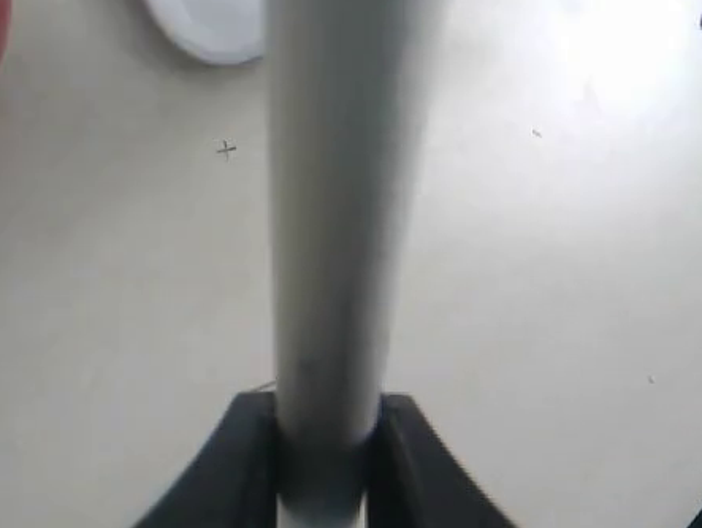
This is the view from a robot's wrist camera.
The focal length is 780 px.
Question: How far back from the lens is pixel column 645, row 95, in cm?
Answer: around 49.1cm

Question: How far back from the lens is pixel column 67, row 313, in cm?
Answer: around 30.2cm

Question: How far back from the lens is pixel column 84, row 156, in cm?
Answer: around 31.2cm

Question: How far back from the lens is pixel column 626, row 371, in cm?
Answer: around 45.6cm

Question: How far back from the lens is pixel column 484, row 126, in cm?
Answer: around 42.2cm

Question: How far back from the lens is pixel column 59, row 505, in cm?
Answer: around 29.4cm

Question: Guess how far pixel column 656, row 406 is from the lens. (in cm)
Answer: around 46.5cm

